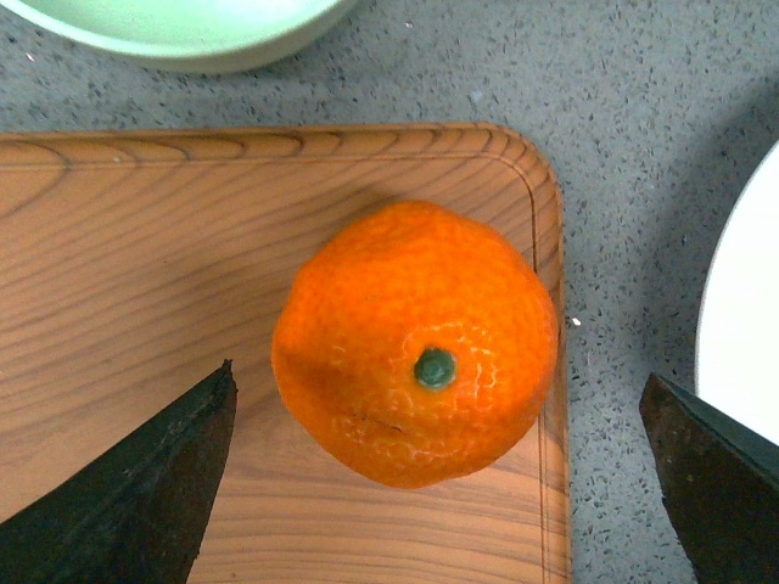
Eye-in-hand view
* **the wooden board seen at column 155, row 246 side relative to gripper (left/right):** left
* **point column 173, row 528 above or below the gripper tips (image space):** below
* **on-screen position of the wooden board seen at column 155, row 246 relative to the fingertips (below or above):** above
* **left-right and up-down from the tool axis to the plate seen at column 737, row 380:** right 10.9cm, then down 4.0cm
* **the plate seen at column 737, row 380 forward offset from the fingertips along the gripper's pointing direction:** 5.0cm
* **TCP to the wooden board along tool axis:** 7.0cm
